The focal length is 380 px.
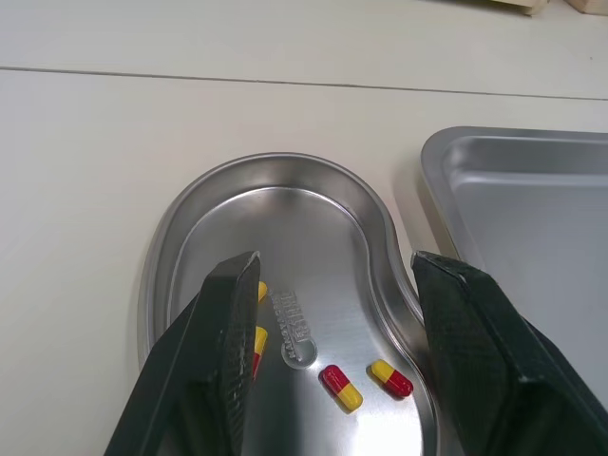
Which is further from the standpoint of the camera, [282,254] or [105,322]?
[282,254]

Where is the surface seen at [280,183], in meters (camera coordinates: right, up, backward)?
(-0.015, 0.024, -0.201)

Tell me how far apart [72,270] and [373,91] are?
0.24 m

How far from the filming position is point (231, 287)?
77 mm

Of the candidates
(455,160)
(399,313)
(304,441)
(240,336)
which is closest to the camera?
(240,336)

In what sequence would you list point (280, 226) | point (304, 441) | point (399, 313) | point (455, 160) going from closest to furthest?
point (304, 441)
point (399, 313)
point (280, 226)
point (455, 160)

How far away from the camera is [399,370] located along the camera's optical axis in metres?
0.15

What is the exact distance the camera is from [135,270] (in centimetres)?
16.3

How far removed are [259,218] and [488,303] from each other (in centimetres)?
13.7

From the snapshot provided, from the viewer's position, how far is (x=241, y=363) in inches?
3.02

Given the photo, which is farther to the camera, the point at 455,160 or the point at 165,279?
the point at 455,160

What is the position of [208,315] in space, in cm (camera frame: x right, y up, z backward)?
(-1.9, -1.6, -7.0)

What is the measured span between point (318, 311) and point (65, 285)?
108 millimetres

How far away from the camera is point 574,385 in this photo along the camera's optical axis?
0.195 feet

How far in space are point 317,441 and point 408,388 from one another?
0.04 meters

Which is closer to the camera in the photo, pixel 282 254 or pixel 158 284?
pixel 158 284

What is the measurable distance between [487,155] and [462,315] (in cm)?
20.3

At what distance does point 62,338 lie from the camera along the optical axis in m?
0.14

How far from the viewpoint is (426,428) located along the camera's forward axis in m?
0.14

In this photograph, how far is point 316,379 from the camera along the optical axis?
149 mm

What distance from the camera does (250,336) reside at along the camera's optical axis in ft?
0.29

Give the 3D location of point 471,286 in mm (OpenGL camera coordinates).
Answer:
(33, -12, -75)

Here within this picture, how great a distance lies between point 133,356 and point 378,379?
9.5 centimetres
